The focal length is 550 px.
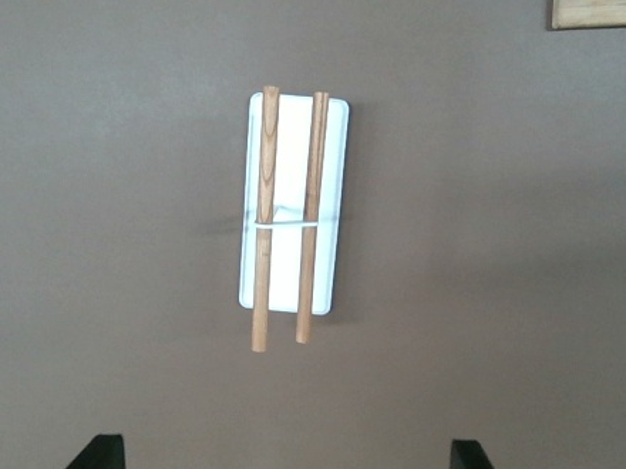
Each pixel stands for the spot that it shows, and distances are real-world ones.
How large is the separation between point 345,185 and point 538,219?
0.219 m

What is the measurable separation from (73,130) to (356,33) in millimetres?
324

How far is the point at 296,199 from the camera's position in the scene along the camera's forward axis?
2.015 feet

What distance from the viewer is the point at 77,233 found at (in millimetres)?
634

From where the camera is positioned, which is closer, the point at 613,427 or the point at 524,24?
the point at 524,24

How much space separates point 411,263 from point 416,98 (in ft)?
0.594

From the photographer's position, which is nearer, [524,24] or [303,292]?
[303,292]

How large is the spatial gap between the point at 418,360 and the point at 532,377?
0.138m

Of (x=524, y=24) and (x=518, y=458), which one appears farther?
(x=518, y=458)

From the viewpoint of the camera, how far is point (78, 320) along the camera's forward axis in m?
0.653

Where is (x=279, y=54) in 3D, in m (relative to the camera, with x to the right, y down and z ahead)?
(-0.035, -0.189, 0.591)

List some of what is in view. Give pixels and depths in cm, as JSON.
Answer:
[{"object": "brown table", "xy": [36, 198], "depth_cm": 62.9}]

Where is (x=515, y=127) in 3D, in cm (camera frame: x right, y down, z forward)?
(21.9, -11.5, 59.5)

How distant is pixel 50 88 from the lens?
23.89 inches

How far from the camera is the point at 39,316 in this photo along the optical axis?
654mm

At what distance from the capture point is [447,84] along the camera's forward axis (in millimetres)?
590

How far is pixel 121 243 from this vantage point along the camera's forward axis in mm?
635

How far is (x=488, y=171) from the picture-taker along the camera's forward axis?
60.4cm
